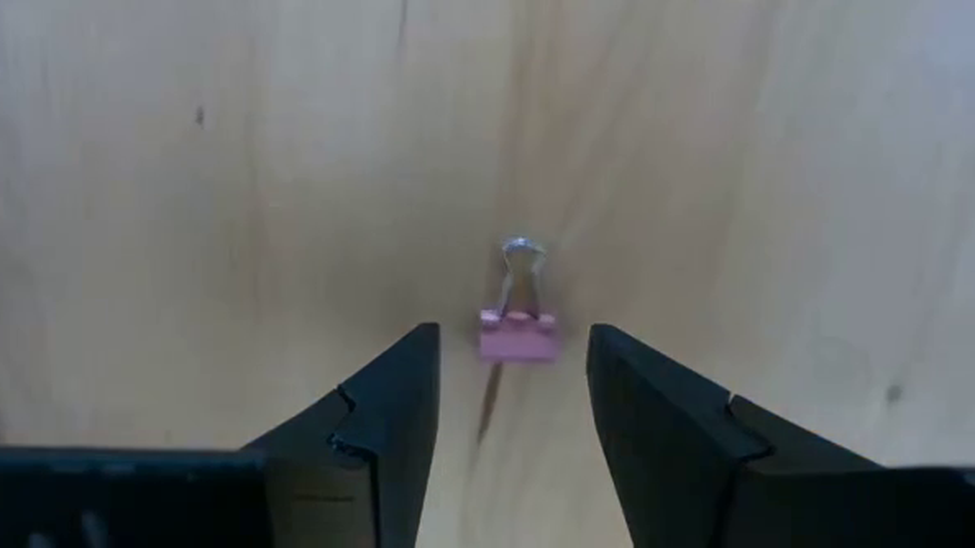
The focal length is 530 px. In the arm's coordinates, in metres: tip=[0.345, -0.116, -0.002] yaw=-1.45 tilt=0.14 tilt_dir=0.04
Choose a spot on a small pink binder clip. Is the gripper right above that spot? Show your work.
Small pink binder clip: pixel (517, 335)
Going straight down, the gripper lands at: (501, 343)
Offset right in the image ≈ 0.003 m
Offset up in the image ≈ 0.002 m
Image right, in the arm's axes = (cos(yaw), sin(yaw)) = (cos(-1.45), sin(-1.45)) = (0.121, -0.993)
Image up, in the arm's axes = (-sin(yaw), cos(yaw)) = (0.993, 0.121)
Move = offset right × image right + offset up × image up = 0.003 × (0.121, -0.993) + 0.002 × (0.993, 0.121) = (0.002, -0.003) m
New position = tip + move = (0.345, -0.116) + (0.002, -0.003) = (0.347, -0.119) m
Distance to move = √(0.002² + (-0.003)²) = 0.004 m
Lined up (within 0.02 m)? 0.004 < 0.02, so yes
